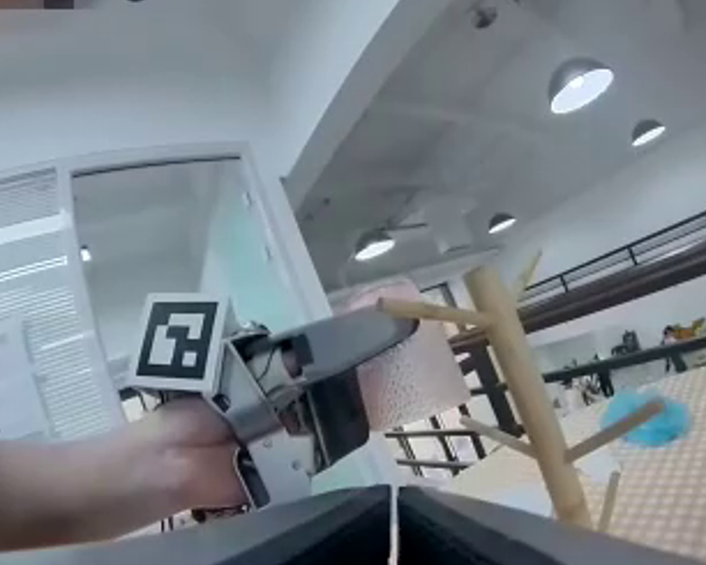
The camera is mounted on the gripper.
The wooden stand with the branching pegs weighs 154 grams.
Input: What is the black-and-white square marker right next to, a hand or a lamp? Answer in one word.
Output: Hand
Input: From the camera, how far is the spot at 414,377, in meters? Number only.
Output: 0.25
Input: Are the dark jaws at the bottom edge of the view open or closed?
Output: Nearly or fully closed
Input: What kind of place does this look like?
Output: It looks like a bright indoor room with white walls, a high ceiling and hanging dome lamps.
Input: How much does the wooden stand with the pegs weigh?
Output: The wooden stand weighs 154 grams.
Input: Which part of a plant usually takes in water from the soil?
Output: The roots
